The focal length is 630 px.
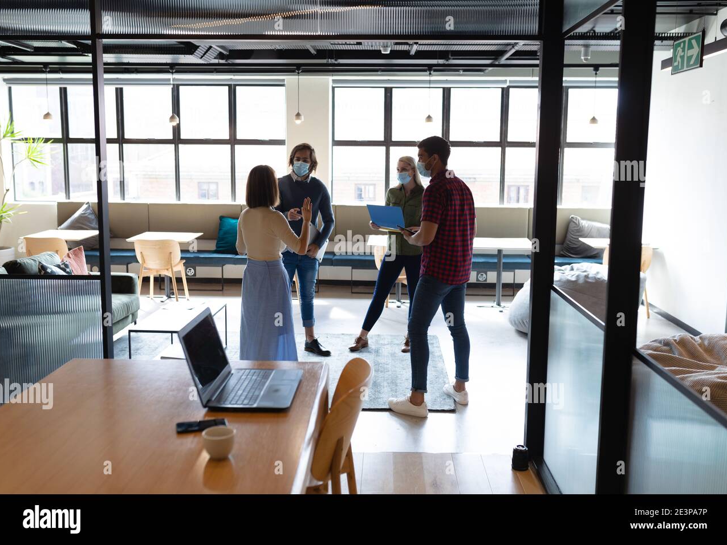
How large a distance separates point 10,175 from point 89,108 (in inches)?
59.7

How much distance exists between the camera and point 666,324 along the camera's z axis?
653cm

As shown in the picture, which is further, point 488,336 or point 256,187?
point 488,336

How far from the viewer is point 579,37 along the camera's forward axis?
176 inches

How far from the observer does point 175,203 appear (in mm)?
8639

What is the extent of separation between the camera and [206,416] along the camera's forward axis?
6.13 ft

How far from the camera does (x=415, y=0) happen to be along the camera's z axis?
3.08m

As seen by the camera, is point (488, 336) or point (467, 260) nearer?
point (467, 260)

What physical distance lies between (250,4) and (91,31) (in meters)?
0.78

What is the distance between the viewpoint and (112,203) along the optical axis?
851 centimetres

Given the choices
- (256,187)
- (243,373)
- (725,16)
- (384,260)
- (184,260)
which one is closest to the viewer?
(243,373)

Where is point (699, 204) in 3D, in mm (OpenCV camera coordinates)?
(3261, -655, 6125)

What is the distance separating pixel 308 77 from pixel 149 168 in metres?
2.65

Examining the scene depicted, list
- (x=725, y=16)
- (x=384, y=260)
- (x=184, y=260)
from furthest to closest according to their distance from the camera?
(x=184, y=260), (x=725, y=16), (x=384, y=260)

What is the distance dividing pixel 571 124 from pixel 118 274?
615 cm

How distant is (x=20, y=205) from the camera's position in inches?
349

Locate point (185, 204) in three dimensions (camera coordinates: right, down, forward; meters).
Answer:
(-2.42, -0.92, 8.58)

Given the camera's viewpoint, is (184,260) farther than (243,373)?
Yes

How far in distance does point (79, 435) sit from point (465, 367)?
271 cm

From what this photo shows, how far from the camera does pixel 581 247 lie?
8.02 metres

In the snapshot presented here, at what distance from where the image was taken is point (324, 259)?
7.81 m

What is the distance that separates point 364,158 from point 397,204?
13.7 feet

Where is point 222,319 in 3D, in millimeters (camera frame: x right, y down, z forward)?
(-1296, 431, 5804)
